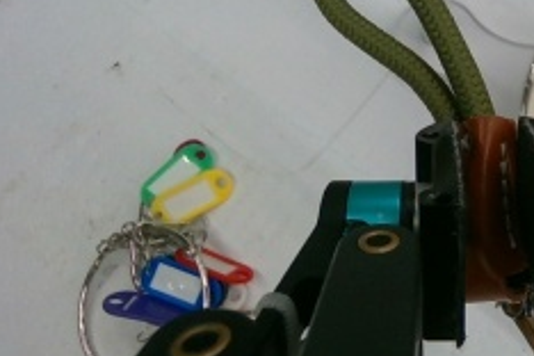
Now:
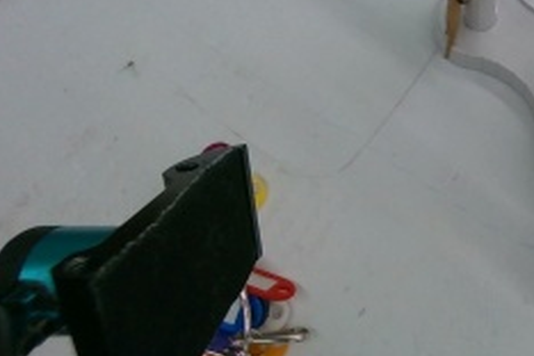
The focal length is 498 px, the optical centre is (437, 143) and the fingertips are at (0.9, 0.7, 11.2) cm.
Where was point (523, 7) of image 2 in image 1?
[476, 26]
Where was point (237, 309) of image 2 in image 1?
[198, 290]
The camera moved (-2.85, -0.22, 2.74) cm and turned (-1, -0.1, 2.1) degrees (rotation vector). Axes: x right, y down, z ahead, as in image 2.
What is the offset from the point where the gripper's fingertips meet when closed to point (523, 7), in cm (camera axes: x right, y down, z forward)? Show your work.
In image 1: (476, 26)
Lens distortion: small
Without the rotation = (476, 26) rotated by (1, 0.1, -2.1) degrees = (473, 15)
Parallax in x = 473 - 523 = -50 px
Pixels from centre = 473 - 437 = 36 px
Depth = (focal length * move right - pixels from centre * move ahead) / parallax = (498 * (-2.85) - 36 * 2.74) / (-50) = (-1419.3 - 98.64) / (-50) = -1517.94 / (-50) = 30.4 cm
Right of the camera = (x - centre x) * depth / focal length = (523 - 437) * 30.4 / 498 = 5.2 cm
Down from the camera = (y - centre y) * depth / focal length = (7 - 143) * 30.4 / 498 = -8.3 cm
From the fingertips = (right, down, depth) - fingertips = (5.2, -8.3, 30.4) - (0.9, 0.7, 11.2) = (4.3, -9.0, 19.2) cm
Between the fingers? no
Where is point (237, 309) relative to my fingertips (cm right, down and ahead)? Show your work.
In image 1: (198, 290)
Lens distortion: small
Without the rotation = (198, 290) rotated by (1, 0.1, -2.1) degrees = (206, 289)
Parallax in x = 206 - 237 = -31 px
Pixels from centre = 206 - 437 = -231 px
Depth = (focal length * move right - pixels from centre * move ahead) / parallax = (498 * (-2.85) - (-231) * 2.74) / (-31) = (-1419.3 - (-632.94)) / (-31) = -786.36 / (-31) = 25.4 cm
Right of the camera: about -10.3 cm
Down from the camera: about 8.6 cm
From the fingertips = (right, down, depth) - fingertips = (-10.3, 8.6, 25.4) - (0.9, 0.7, 11.2) = (-11.2, 7.9, 14.2) cm
Between the fingers? no
